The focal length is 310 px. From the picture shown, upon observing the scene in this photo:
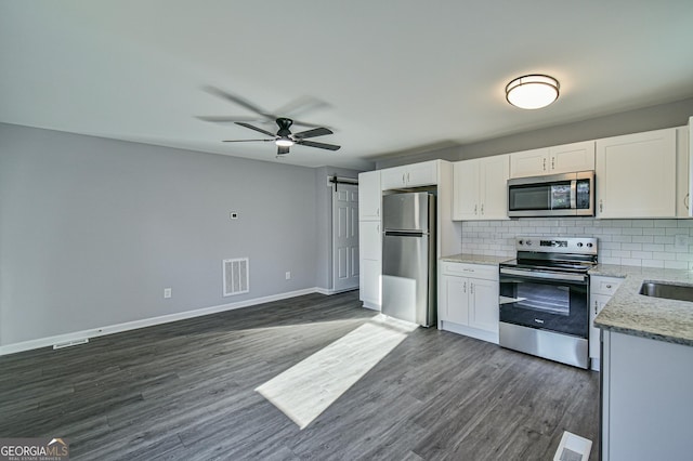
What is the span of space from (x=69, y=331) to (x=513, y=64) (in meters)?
5.29

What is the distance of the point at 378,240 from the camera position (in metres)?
4.82

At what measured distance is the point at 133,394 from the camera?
8.25 feet

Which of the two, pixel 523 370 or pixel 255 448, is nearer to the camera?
pixel 255 448

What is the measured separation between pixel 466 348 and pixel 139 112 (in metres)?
4.20

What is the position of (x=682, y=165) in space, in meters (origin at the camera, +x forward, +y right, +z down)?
(2.57, 2.83, -0.55)

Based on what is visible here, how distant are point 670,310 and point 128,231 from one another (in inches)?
201

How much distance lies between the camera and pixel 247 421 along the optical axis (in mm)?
2158

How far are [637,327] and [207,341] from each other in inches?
150

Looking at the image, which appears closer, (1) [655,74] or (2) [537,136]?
(1) [655,74]

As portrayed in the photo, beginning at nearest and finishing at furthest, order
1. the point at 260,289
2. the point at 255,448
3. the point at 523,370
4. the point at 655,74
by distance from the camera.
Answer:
the point at 255,448 < the point at 655,74 < the point at 523,370 < the point at 260,289

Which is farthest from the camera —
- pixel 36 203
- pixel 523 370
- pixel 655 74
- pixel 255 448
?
pixel 36 203

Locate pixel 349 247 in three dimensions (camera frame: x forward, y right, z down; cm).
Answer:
(618, 5, 34)

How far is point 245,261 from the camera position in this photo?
5121mm

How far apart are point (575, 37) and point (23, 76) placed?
384 cm

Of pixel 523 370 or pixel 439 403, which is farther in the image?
pixel 523 370

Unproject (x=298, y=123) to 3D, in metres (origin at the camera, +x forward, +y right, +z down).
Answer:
(3.38, -0.53, -1.18)

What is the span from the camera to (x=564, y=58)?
83.4 inches

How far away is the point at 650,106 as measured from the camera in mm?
2951

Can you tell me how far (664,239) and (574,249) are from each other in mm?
688

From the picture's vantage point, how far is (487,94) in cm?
267

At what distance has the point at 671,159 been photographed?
8.61ft

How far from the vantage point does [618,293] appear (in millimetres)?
1779
